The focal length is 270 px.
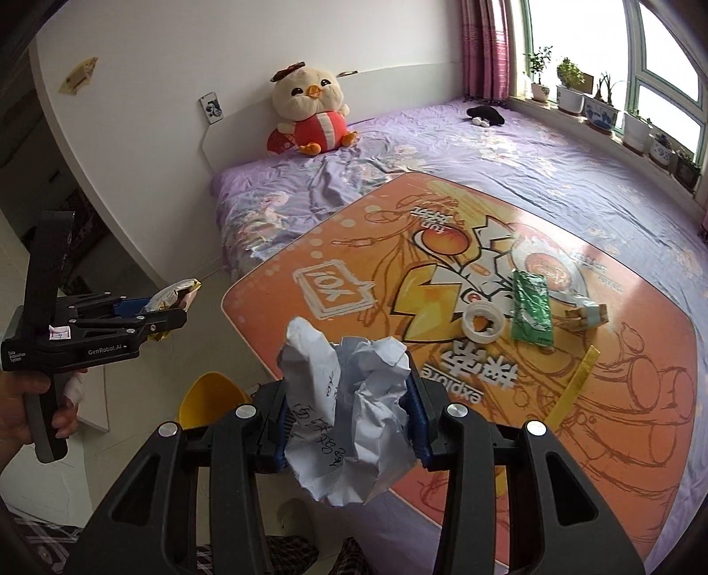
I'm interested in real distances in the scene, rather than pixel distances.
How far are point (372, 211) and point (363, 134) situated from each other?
1035 mm

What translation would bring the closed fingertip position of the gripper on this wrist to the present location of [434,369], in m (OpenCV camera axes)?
(0.064, 0.027, 0.079)

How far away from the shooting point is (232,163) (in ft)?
3.87

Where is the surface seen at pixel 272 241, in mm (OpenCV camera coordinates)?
(-235, -146, 754)

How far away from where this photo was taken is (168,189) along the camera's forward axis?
106.9 cm

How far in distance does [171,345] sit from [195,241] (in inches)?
23.57

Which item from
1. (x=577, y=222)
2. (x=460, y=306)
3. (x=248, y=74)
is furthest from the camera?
(x=248, y=74)

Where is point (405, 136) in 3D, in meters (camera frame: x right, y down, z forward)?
(0.247, -0.744, 1.142)

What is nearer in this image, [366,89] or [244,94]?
[244,94]

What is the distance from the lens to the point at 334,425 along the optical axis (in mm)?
84

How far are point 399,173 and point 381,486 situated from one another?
100.7 cm

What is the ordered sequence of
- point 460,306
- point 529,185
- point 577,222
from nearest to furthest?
point 460,306, point 577,222, point 529,185

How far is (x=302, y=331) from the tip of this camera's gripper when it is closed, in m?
0.05

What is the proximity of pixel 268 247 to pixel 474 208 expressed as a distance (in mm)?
571

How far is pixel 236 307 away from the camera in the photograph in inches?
11.25

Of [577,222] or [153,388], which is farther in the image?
[153,388]

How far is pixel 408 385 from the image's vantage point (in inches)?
3.71

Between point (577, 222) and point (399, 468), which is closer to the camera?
point (399, 468)

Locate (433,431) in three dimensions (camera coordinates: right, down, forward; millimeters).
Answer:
(24, 41, 71)

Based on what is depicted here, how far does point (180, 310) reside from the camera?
20.4cm

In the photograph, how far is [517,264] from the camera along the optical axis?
10.58 inches

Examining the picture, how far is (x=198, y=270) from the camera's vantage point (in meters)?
1.47

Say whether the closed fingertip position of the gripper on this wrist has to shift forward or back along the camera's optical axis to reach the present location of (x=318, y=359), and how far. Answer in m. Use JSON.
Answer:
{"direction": "back", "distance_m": 0.043}

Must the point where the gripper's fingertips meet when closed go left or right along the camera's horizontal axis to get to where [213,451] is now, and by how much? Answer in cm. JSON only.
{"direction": "left", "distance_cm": 3.8}

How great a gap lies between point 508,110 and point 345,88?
110.9 centimetres

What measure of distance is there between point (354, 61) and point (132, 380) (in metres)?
2.17

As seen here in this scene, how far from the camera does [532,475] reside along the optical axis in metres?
0.04
